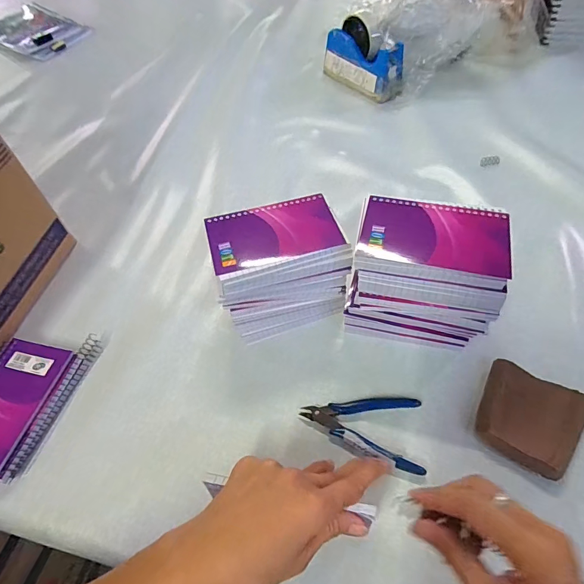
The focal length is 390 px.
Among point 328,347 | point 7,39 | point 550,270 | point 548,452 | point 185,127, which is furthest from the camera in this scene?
point 7,39

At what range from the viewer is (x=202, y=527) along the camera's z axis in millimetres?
248

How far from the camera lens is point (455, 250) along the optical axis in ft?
1.13

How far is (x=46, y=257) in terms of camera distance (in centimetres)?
50.7

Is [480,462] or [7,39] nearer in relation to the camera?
[480,462]

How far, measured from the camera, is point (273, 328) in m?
0.45

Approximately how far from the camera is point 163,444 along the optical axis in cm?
39.1

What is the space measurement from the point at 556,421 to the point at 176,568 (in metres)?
0.34

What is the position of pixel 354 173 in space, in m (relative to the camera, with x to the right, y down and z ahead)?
(0.101, -0.190, 0.627)

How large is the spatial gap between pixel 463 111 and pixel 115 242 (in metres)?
0.62

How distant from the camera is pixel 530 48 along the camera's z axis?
82.1 centimetres

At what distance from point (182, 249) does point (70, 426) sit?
0.818 ft

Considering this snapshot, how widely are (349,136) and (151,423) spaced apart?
558 mm

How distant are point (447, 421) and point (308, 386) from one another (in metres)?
0.14

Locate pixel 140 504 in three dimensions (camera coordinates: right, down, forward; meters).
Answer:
(-0.141, 0.197, 0.363)

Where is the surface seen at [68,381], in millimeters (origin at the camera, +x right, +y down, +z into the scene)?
(-243, 97, 426)

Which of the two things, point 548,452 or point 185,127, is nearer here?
point 548,452

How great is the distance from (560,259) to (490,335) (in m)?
0.17

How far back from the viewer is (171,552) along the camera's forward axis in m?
0.24

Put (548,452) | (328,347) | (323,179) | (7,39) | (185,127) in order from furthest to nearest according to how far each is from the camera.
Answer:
(7,39) > (185,127) > (323,179) > (328,347) > (548,452)

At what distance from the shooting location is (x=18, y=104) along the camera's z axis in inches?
31.21

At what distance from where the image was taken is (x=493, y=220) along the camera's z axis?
1.183 ft

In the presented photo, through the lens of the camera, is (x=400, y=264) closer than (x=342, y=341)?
Yes
